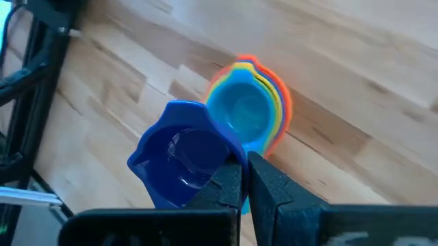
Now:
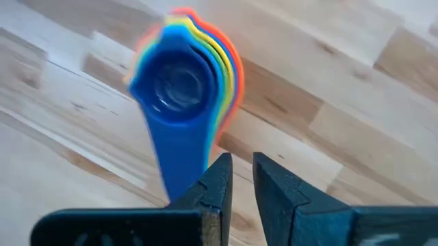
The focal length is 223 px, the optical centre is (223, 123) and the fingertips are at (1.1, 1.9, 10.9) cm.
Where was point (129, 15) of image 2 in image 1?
[208, 53]
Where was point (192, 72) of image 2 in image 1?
[257, 103]
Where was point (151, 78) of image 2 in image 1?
[220, 105]
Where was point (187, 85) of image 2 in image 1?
[252, 114]
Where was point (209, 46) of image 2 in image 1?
[264, 85]
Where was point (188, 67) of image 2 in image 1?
[253, 98]
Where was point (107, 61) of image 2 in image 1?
[186, 86]
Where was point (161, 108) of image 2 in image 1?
[228, 128]
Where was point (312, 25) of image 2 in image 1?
[365, 68]
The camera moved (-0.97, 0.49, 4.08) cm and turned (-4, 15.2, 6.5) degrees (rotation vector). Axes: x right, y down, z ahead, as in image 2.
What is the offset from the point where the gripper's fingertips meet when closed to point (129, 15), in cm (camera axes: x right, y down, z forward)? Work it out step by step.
Same point in image 1: (208, 53)
Lens distortion: small
With the camera's turn undone = (208, 53) rotated by (4, -15.2, -6.5) degrees = (135, 36)
Shift in y = 36 - 15 = 21 px
Pixels from centre = 36 - 123 = -87 px
Depth = (focal length * move down - pixels from centre * move ahead) / shift = (223 * 0.49 - (-87) * 4.08) / 21 = (109.27 - (-354.96)) / 21 = 464.23 / 21 = 22.1 cm
Right of the camera ≈ -9.5 cm
Down from the camera ≈ -10.9 cm
From the fingertips = (right, down, depth) - fingertips = (-9.5, -10.9, 22.1) - (1.1, 1.9, 10.9) = (-10.6, -12.8, 11.2) cm
Between the fingers? no
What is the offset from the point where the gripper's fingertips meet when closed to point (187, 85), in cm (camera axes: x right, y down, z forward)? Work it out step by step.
Same point in image 1: (252, 114)
Lens distortion: small
With the camera's turn undone = (252, 114) rotated by (4, -15.2, -6.5) degrees = (190, 98)
Shift in y = 98 - 85 = 13 px
Pixels from centre = 98 - 123 = -25 px
Depth = (focal length * move down - pixels from centre * move ahead) / shift = (223 * 0.49 - (-25) * 4.08) / 13 = (109.27 - (-102)) / 13 = 211.27 / 13 = 16.3 cm
Right of the camera = (x - centre x) * depth / focal length = (187 - 223) * 16.3 / 223 = -2.6 cm
Down from the camera = (y - centre y) * depth / focal length = (85 - 123) * 16.3 / 223 = -2.8 cm
From the fingertips = (right, down, depth) - fingertips = (-2.6, -2.8, 16.3) - (1.1, 1.9, 10.9) = (-3.7, -4.7, 5.4) cm
Between the fingers? no
